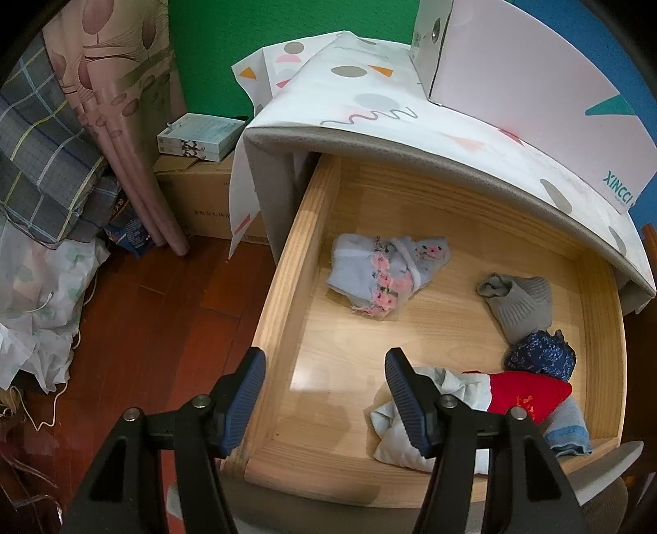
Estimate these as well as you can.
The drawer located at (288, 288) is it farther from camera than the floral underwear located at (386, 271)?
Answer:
no
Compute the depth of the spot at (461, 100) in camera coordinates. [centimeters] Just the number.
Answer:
13.7
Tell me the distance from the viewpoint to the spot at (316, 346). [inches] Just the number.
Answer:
8.3
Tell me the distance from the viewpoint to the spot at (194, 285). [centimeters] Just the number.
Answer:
57.9
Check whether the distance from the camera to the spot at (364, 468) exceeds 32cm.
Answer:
no
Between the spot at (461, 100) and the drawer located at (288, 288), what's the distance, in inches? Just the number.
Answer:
7.7
